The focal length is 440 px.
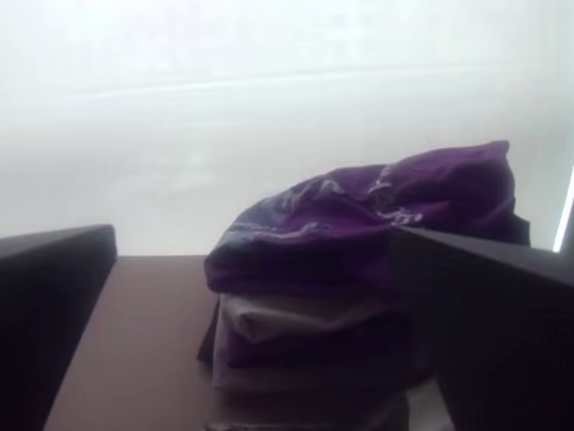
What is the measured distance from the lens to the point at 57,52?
0.582m

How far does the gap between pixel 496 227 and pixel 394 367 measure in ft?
0.488

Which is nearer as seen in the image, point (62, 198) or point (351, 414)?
point (351, 414)

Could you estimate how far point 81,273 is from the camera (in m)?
0.088

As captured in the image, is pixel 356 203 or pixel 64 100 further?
pixel 64 100

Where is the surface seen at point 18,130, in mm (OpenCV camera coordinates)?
(-457, -127, 644)

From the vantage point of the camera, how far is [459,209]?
14.10 inches

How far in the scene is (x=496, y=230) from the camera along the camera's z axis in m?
0.343

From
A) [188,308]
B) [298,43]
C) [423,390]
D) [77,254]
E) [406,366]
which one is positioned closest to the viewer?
[77,254]

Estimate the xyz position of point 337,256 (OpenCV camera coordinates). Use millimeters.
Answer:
(40, 34, 357)

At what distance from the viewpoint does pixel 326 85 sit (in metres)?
0.631

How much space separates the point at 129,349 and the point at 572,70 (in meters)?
0.797

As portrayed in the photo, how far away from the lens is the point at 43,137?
0.651m

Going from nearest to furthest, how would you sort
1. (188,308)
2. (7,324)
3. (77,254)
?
1. (7,324)
2. (77,254)
3. (188,308)

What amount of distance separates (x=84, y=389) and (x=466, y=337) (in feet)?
1.427

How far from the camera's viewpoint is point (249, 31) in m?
0.586

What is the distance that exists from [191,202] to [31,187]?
30.0 cm

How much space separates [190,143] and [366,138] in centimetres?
27.5

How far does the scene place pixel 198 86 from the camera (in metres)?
0.624

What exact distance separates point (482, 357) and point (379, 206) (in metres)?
0.327

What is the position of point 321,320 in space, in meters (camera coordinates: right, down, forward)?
(0.029, 0.087, 0.354)

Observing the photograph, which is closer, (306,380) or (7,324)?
(7,324)

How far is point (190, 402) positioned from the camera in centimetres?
39.8
